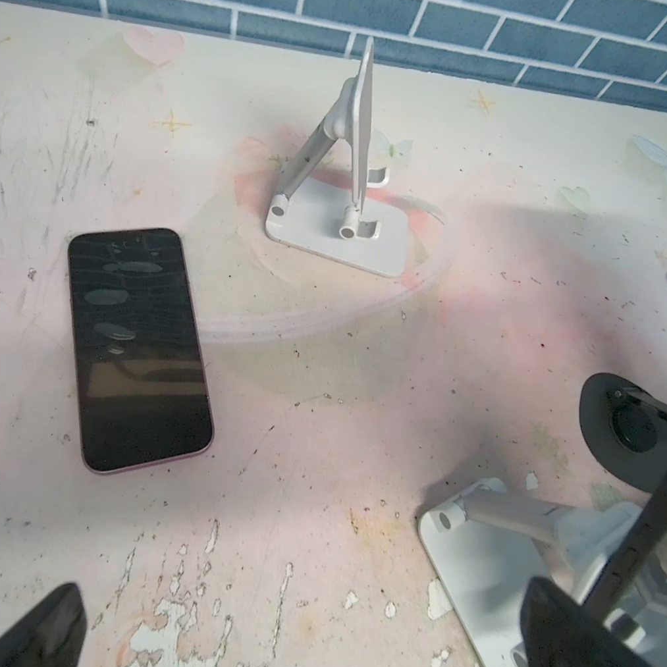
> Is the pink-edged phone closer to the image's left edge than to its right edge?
yes
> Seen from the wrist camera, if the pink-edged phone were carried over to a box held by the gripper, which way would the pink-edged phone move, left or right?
right
